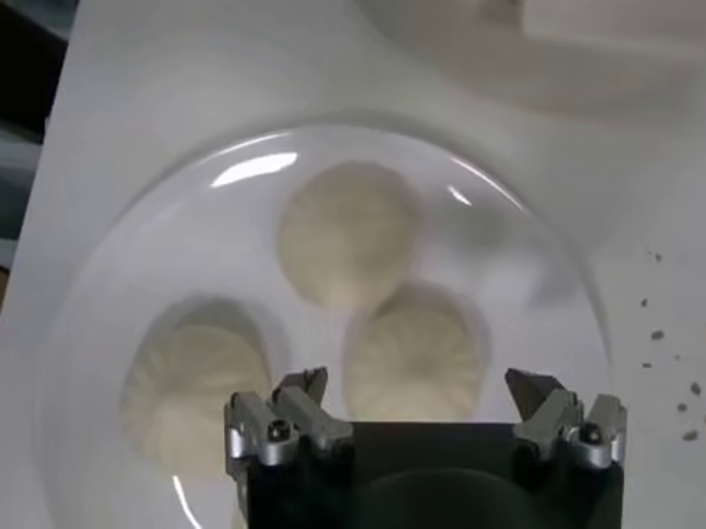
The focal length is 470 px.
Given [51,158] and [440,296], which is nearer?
[440,296]

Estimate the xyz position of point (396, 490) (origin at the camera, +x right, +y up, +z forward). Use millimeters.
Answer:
(12, -64, 133)

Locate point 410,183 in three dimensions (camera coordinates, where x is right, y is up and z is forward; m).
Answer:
(0.035, 0.049, 0.286)

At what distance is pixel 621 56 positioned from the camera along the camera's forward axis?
309mm

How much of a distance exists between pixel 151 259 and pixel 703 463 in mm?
359

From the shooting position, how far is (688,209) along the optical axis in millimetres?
293

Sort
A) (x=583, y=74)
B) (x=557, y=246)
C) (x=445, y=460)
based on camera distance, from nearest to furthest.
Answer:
(x=445, y=460)
(x=557, y=246)
(x=583, y=74)

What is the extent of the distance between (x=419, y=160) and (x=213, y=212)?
5.00 inches

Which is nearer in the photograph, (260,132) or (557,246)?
(557,246)

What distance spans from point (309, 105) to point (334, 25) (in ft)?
0.198

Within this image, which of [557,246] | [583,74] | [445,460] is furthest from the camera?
[583,74]

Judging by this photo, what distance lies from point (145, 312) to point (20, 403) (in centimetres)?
9.4

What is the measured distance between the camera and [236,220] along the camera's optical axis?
293 millimetres

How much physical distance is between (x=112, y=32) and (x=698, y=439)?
0.464 meters

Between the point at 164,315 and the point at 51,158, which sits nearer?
the point at 164,315

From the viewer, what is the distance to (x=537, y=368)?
0.278 meters

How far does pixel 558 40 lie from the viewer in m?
0.313

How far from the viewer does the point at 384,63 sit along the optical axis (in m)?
0.317

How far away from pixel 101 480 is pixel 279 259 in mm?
159

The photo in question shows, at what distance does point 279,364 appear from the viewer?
29.0cm

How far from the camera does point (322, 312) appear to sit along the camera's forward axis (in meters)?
0.292

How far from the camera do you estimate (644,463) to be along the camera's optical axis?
10.80 inches

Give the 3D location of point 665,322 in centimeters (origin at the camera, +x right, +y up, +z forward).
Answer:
(20.1, -3.8, 28.4)
